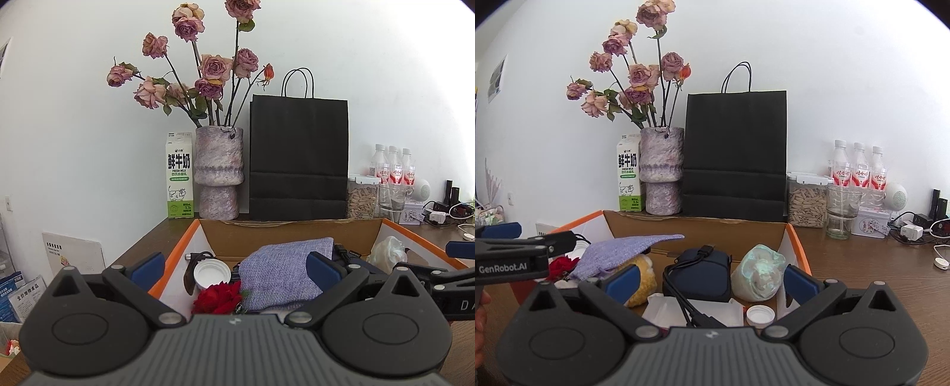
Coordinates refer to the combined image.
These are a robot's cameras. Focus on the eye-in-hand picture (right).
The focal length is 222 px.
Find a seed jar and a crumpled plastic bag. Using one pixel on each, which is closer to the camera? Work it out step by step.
Seed jar: at (807, 204), depth: about 49.4 cm
Crumpled plastic bag: at (758, 274), depth: about 22.5 cm
Depths: 22.5 < 49.4
Closer to the camera: crumpled plastic bag
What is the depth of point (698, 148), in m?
0.527
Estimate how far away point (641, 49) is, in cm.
58.5
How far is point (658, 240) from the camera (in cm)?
24.4
